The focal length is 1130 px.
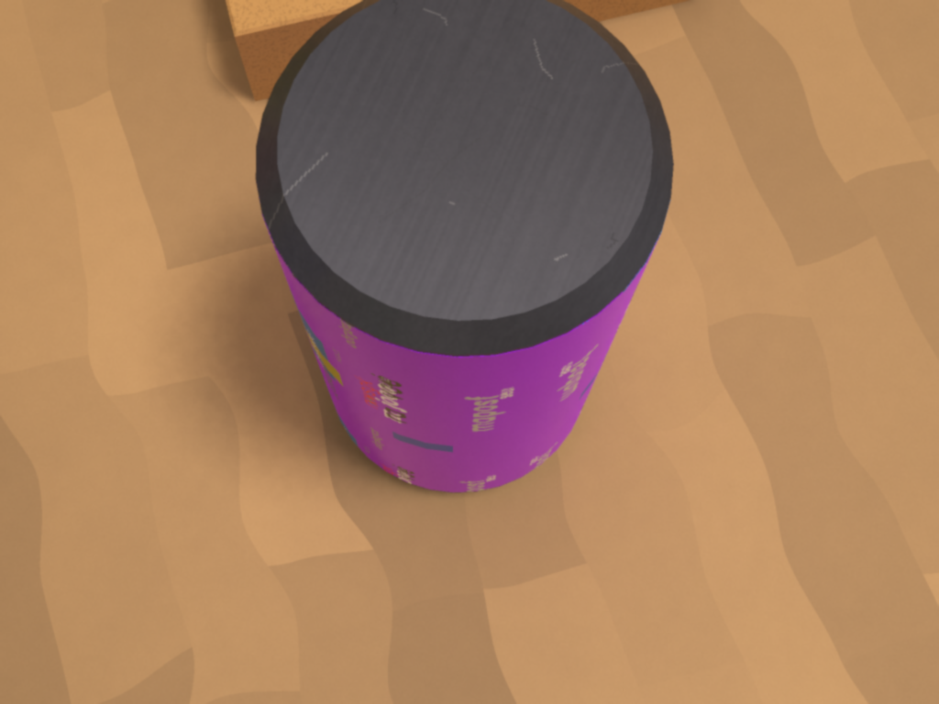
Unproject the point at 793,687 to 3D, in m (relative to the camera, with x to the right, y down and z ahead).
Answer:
(0.077, 0.080, 0.268)

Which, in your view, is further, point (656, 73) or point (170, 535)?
point (656, 73)

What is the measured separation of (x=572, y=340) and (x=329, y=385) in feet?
0.26

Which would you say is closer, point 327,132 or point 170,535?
point 327,132

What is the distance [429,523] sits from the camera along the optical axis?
27.8 centimetres

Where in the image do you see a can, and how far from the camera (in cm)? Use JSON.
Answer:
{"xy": [462, 223], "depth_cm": 17.0}

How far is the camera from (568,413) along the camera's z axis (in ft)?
0.79

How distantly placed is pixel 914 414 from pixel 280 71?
0.619 feet

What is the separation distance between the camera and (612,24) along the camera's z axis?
322mm

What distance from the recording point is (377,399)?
0.21m

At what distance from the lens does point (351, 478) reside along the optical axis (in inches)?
11.07

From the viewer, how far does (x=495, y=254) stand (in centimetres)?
16.8

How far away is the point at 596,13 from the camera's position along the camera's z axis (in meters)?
0.32

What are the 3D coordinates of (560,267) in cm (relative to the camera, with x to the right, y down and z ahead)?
(1.4, -1.3, 16.8)

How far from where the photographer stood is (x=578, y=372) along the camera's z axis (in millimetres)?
203

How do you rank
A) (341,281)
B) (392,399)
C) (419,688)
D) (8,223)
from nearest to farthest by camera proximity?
(341,281), (392,399), (419,688), (8,223)
